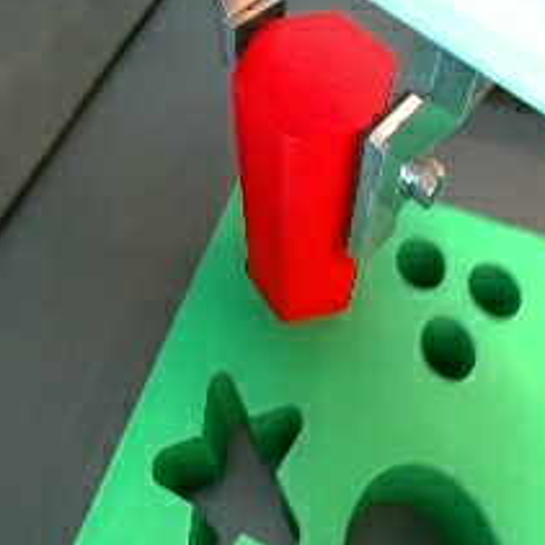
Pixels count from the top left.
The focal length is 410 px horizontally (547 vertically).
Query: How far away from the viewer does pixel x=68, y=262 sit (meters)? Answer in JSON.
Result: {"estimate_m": 0.251}
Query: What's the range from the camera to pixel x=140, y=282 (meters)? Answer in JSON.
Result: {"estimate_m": 0.241}
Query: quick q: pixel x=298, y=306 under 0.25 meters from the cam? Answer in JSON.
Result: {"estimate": true}
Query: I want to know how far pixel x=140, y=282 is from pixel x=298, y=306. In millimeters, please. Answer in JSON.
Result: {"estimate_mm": 123}
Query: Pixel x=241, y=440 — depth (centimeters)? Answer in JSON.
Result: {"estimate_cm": 18.9}
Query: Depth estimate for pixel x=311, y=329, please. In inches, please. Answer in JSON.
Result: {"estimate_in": 6.4}
